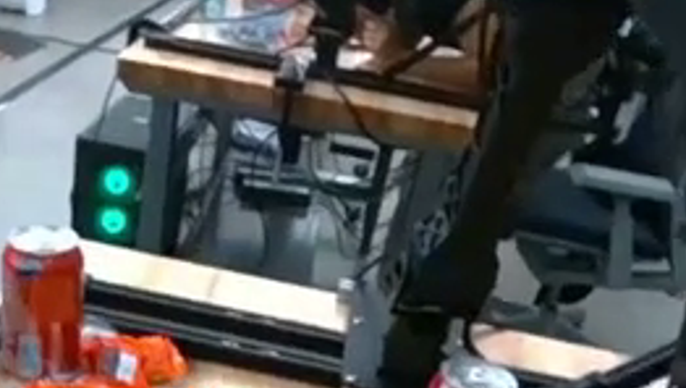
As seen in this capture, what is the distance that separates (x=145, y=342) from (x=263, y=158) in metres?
2.233

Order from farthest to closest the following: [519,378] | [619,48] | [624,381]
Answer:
[519,378] > [624,381] > [619,48]

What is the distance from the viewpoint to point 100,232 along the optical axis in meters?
2.345

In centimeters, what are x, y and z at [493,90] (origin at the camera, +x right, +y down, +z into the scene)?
(10.9, -7.4, 64.4)

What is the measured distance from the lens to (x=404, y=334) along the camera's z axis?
75.8 cm

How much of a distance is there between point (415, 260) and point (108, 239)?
1.771 m

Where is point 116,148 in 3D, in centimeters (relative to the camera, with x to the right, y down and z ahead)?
(-60.1, -11.8, 224.5)

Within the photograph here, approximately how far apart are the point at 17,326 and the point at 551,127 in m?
0.445

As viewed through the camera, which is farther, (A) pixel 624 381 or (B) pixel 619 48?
(A) pixel 624 381

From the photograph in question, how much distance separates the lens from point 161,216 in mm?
2069

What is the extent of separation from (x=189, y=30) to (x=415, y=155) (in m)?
0.612

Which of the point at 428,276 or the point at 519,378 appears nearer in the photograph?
the point at 428,276

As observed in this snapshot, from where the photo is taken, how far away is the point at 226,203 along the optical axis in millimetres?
2961

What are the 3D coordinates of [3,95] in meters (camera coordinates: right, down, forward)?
(-1.593, -0.456, 3.974)

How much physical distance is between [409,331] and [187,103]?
1316mm

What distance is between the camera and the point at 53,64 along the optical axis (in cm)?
456.9

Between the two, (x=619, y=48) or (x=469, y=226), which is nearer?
(x=619, y=48)

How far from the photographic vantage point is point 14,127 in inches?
143.32

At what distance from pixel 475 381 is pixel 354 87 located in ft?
4.147

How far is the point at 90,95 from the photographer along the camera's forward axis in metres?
4.210

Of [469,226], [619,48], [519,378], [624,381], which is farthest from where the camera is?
[519,378]

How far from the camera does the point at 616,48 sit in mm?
590

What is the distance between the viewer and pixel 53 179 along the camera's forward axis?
10.500 feet
